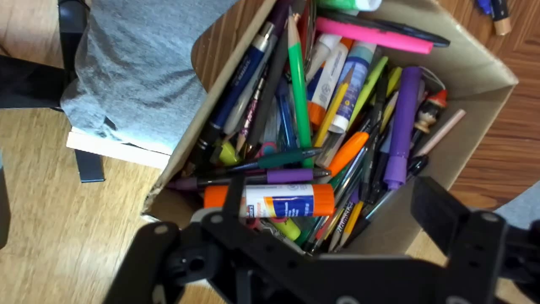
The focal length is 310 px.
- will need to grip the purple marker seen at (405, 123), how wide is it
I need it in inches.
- 0.7 in
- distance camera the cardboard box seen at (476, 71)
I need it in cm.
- 25.9 cm
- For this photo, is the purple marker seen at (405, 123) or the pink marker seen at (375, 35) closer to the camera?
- the pink marker
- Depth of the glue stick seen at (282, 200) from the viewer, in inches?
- 9.8 in
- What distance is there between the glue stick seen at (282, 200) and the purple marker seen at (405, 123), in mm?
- 136 mm
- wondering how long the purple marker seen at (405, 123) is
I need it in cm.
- 12.0 cm
